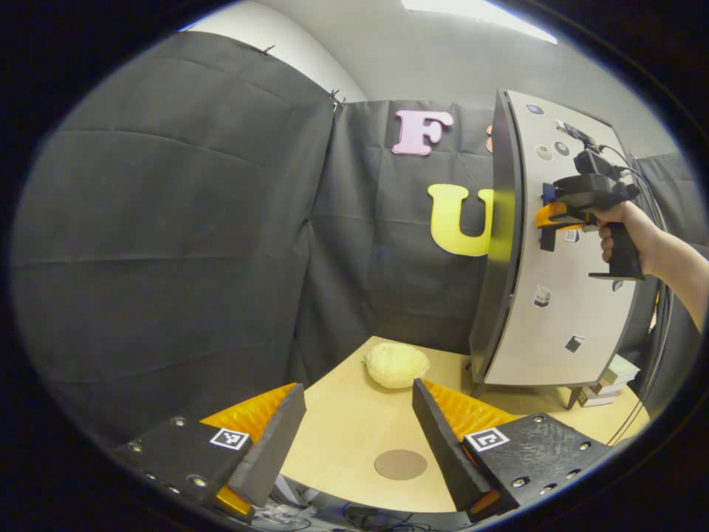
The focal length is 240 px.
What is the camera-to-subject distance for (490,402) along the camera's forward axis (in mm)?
487

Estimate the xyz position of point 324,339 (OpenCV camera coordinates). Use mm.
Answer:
(-143, 395, 1063)

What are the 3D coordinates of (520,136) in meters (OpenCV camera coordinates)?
(0.377, -0.341, 0.360)

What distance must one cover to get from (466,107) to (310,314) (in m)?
1.49

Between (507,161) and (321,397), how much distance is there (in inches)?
33.16

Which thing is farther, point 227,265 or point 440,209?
point 440,209

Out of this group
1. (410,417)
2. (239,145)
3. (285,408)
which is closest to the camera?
(285,408)

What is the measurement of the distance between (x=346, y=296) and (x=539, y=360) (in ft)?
2.66

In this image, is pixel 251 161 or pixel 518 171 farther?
pixel 251 161

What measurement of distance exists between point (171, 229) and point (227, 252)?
23.2 cm

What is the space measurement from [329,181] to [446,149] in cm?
58.7

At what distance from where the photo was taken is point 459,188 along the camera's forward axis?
0.86 m

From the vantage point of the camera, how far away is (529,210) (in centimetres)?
37.3

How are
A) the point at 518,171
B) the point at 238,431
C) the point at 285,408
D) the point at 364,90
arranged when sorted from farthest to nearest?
the point at 364,90 > the point at 518,171 > the point at 285,408 > the point at 238,431

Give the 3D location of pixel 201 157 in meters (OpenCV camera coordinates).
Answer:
(-0.504, -0.407, 0.575)

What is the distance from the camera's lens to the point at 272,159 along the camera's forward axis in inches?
32.90

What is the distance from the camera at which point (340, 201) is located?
1.03m

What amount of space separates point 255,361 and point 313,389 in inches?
16.40

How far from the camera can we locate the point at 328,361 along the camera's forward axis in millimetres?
1074

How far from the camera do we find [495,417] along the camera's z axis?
8.0 cm

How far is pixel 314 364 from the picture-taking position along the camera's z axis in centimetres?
109.5

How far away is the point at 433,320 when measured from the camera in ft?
2.92

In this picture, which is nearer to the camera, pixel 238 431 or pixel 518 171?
pixel 238 431
